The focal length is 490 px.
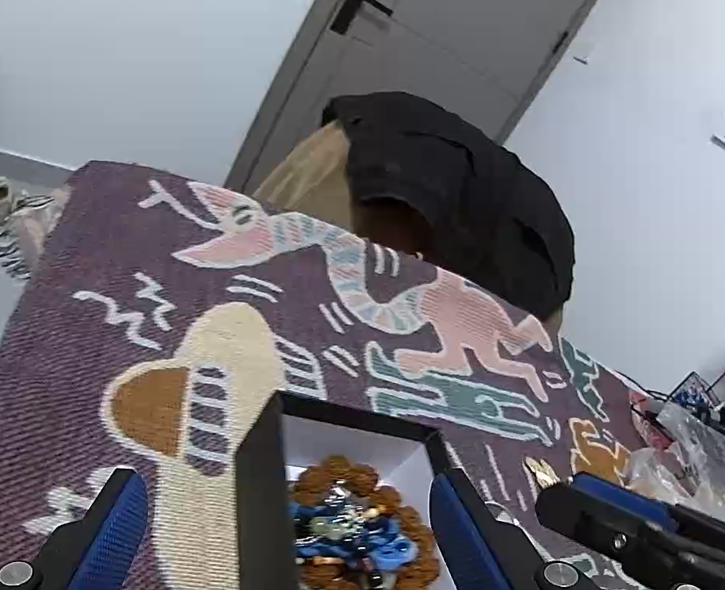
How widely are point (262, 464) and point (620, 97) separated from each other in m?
1.630

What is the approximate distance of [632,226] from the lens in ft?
4.046

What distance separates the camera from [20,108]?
1.292 metres

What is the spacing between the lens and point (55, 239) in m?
0.290

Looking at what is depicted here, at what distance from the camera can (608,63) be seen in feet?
4.652

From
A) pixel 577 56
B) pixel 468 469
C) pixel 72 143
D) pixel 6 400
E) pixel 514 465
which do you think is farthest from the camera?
pixel 577 56

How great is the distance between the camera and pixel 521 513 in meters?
0.351

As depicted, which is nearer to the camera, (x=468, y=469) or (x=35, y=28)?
(x=468, y=469)

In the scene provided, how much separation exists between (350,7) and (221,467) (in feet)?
5.119

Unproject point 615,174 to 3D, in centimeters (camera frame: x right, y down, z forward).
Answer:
(78.3, -38.1, 132.7)

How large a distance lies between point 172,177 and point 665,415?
655 millimetres

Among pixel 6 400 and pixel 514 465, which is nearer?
pixel 6 400

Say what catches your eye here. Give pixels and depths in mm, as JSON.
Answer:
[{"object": "black box", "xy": [261, 509], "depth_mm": 199}, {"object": "patterned purple cloth", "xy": [138, 271], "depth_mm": 324}]

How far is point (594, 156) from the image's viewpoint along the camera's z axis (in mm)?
1418

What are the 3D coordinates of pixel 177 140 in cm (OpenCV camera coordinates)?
(-62.2, -55.2, 155.8)

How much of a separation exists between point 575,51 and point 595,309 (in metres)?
1.014

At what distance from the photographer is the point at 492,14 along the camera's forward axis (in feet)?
4.940

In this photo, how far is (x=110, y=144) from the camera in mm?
1492
